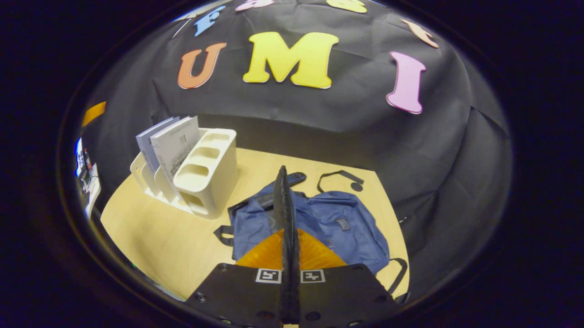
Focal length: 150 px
- Quick one: the spot at pixel <205, 146> nearer the lens than the spot at pixel <319, 198>?
- Yes.
- How far from the camera would you say the spot at pixel <237, 192> is? Tell me briefly.
- Approximately 52.4 centimetres.
- Judging by depth only, is the spot at pixel <193, 132> nearer to the viewer than the spot at pixel <366, 255>?
- No.
